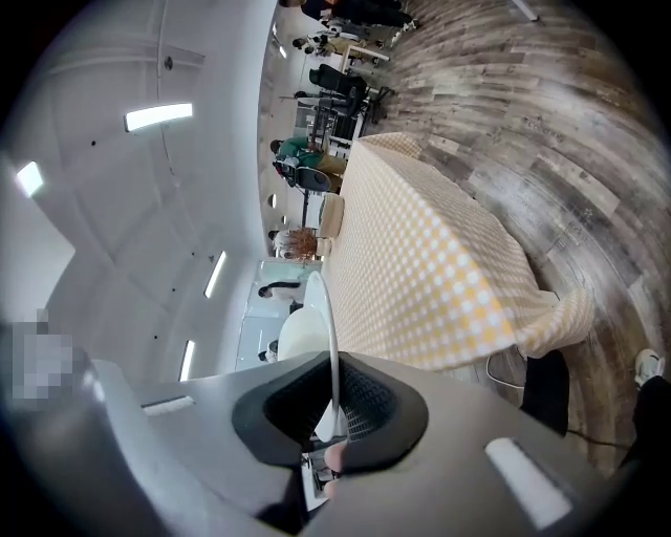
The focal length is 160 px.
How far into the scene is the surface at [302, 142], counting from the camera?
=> I'd say 65.0 in.
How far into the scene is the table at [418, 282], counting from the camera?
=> I'd say 7.9 in.
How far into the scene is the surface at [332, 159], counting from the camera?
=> I'd say 68.3 in.
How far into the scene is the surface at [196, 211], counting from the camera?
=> I'd say 117.3 in.
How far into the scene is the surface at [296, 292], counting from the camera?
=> I'd say 96.4 in.
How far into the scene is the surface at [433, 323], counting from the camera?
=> I'd say 6.5 in.
